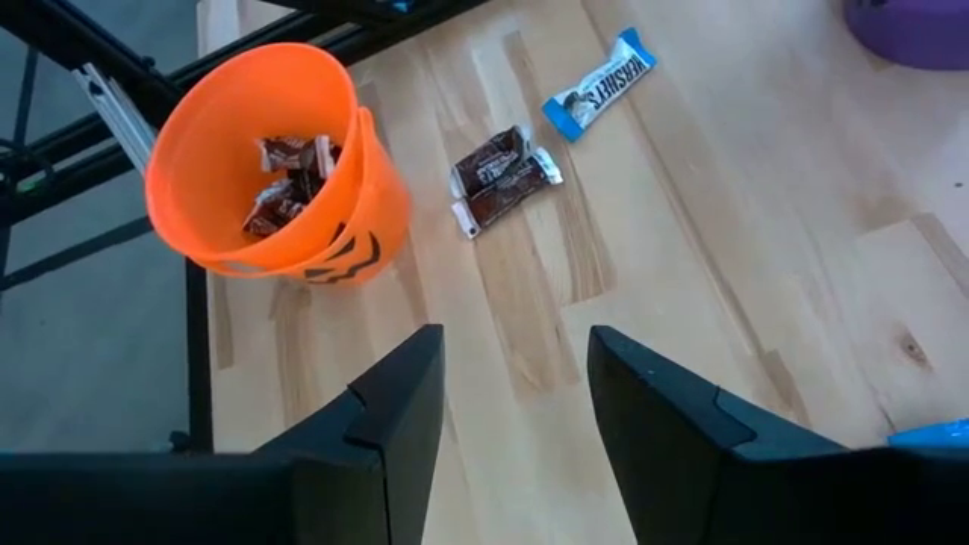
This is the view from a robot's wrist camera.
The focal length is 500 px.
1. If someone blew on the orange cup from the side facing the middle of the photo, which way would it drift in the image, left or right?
left
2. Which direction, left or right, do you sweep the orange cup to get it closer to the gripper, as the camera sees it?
right
